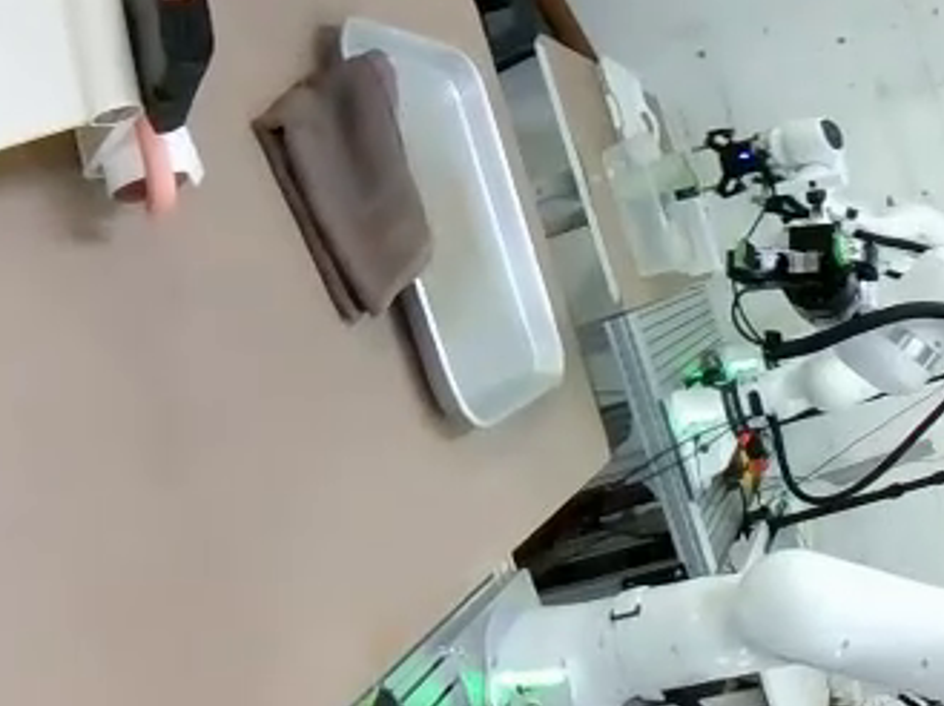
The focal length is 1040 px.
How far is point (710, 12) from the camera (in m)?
3.689
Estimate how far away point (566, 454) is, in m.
1.091
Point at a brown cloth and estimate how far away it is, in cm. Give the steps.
Location: (334, 147)
Endpoints: (313, 78), (406, 284)
Span in the image = √((406 - 313)² + (284 - 78)²) = 226 px
Real span ≈ 17.2 cm
Depth = focal length · real span / span in the image = 1040 · 17.2 / 226 = 79.2 cm
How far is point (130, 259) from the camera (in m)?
0.522
